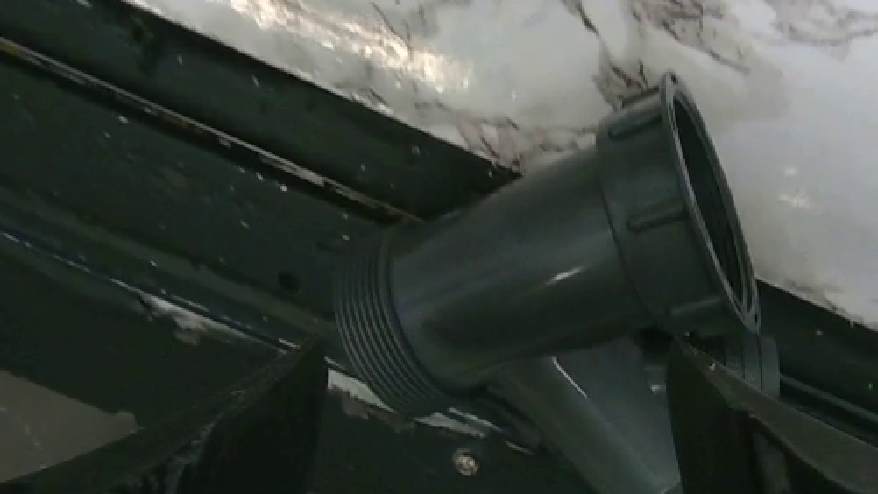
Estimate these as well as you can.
<question>Going 2in along the direction the fingers point: short of the dark grey pipe fitting at [617, 240] still? True or false?</question>
<answer>False</answer>
<question>Give the lateral move that would center the gripper on the dark grey pipe fitting at [617, 240]. A rough figure will do.</question>
<answer>Right: 1in</answer>
